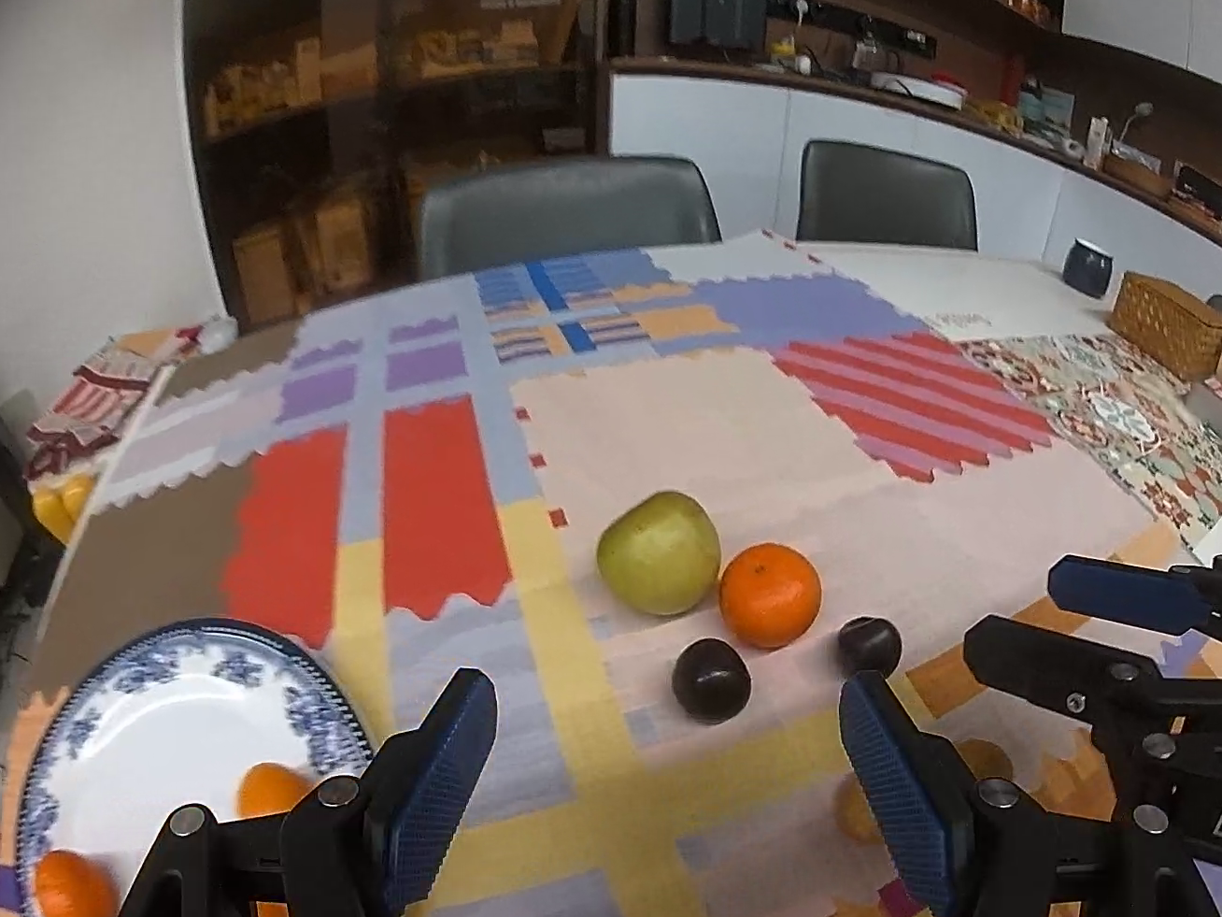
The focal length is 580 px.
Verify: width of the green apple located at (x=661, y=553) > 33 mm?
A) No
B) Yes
B) Yes
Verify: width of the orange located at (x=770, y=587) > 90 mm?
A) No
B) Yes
A) No
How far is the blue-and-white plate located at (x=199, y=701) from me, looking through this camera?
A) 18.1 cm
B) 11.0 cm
A) 18.1 cm
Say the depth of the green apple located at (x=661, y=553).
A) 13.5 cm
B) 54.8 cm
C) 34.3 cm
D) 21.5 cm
D) 21.5 cm
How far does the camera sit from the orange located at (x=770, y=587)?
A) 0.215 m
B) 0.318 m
A) 0.215 m
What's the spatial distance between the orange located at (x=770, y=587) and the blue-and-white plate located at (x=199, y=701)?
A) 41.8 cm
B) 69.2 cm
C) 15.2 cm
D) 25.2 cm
D) 25.2 cm
